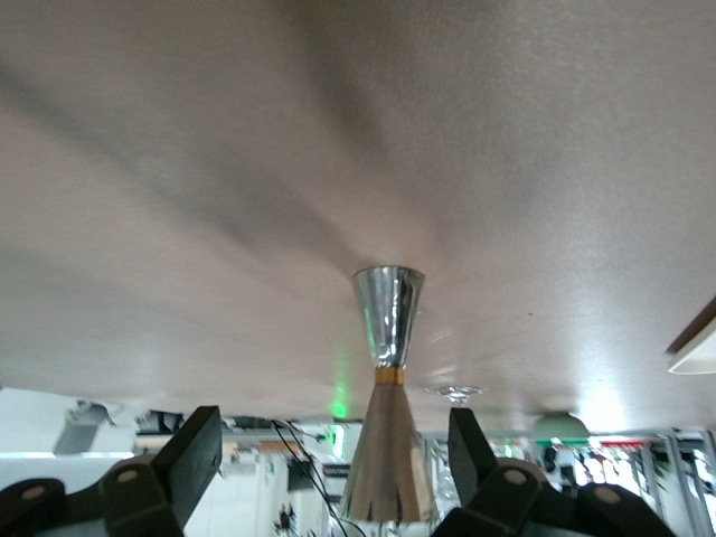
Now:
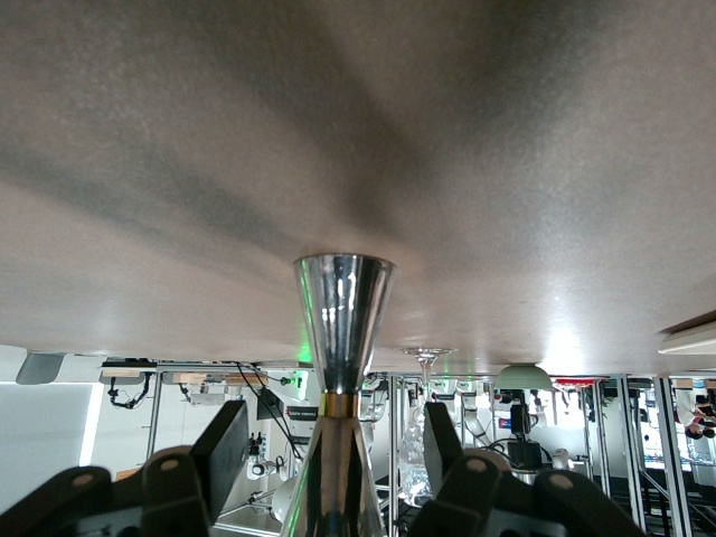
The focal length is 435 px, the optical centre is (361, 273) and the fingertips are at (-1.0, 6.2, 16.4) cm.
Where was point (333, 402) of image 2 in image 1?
[384, 378]
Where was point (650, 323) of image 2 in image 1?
[662, 332]
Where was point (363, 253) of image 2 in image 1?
[400, 264]
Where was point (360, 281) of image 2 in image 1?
[400, 286]
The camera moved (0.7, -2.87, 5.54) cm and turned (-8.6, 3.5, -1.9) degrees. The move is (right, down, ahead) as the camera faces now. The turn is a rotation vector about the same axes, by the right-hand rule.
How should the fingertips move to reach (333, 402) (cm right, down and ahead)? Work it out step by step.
Match in image 1: (384, 378)
Lens distortion: small
Without the rotation = (384, 378) rotated by (8.6, -3.5, 1.9) degrees = (355, 311)
Shift in y = 311 - 402 = -91 px
Pixels from centre = 311 - 273 = 38 px
Depth = (focal length · move down - pixels from centre · move ahead) / shift = (435 · (-2.87) - 38 · 5.54) / (-91) = (-1248.45 - 210.52) / (-91) = -1458.97 / (-91) = 16.0 cm
Right of the camera = (x - centre x) · depth / focal length = (333 - 361) · 16.0 / 435 = -1.0 cm
Down from the camera = (y - centre y) · depth / focal length = (402 - 273) · 16.0 / 435 = 4.7 cm
From the fingertips = (right, down, depth) - fingertips = (-1.0, 4.7, 16.0) - (-1.0, 6.2, 16.4) = (0.0, -1.5, -0.4) cm
Between the fingers? maybe
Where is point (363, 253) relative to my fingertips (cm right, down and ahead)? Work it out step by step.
Match in image 1: (400, 264)
Lens distortion: small
Without the rotation = (400, 264) rotated by (8.6, -3.5, 1.9) degrees = (375, 199)
Shift in y = 199 - 253 = -54 px
Pixels from centre = 199 - 273 = -74 px
Depth = (focal length · move down - pixels from centre · move ahead) / shift = (435 · (-2.87) - (-74) · 5.54) / (-54) = (-1248.45 - (-409.96)) / (-54) = -838.49 / (-54) = 15.5 cm
Right of the camera = (x - centre x) · depth / focal length = (363 - 361) · 15.5 / 435 = 0.1 cm
Down from the camera = (y - centre y) · depth / focal length = (253 - 273) · 15.5 / 435 = -0.7 cm
From the fingertips = (right, down, depth) - fingertips = (0.1, -0.7, 15.5) - (-1.0, 6.2, 16.4) = (1.1, -6.9, -0.9) cm
Between the fingers? no
